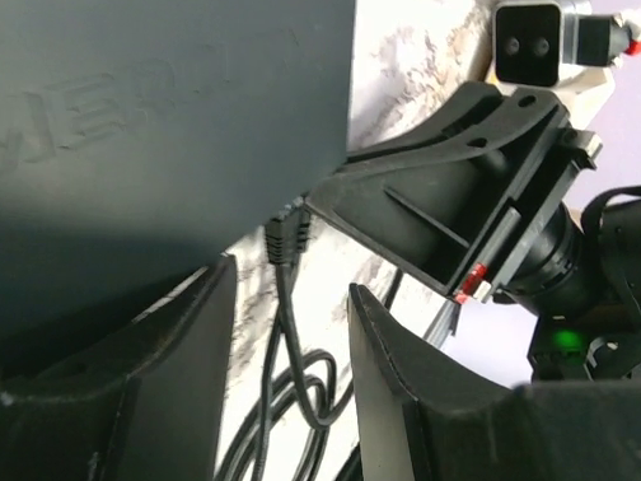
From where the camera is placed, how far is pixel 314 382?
0.303 metres

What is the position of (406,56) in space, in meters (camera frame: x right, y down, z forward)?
(0.050, -0.108, 0.289)

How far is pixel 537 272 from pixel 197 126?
0.691 ft

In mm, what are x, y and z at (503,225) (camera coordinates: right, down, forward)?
(80, -6, 219)

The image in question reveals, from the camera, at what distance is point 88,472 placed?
5.4cm

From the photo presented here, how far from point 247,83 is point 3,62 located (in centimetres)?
6.2

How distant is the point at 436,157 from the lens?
0.205 metres

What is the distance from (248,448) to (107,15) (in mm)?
220

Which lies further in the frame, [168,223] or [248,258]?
[248,258]

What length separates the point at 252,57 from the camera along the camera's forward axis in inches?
4.87

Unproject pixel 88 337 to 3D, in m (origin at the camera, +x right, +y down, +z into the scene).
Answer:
(-0.048, 0.020, 0.103)

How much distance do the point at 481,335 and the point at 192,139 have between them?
759 millimetres

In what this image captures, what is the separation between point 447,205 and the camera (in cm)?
22.0

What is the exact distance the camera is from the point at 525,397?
0.110ft

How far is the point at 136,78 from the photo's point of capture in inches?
3.70

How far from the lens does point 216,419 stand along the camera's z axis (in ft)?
0.360

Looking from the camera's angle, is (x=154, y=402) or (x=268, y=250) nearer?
(x=154, y=402)

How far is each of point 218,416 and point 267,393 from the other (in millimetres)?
124

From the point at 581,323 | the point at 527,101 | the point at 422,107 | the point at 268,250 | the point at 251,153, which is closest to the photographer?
the point at 251,153

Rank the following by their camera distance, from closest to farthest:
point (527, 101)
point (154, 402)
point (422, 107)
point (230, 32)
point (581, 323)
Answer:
1. point (154, 402)
2. point (230, 32)
3. point (527, 101)
4. point (581, 323)
5. point (422, 107)

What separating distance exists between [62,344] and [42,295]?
0.013 metres

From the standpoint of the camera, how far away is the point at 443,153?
208 mm
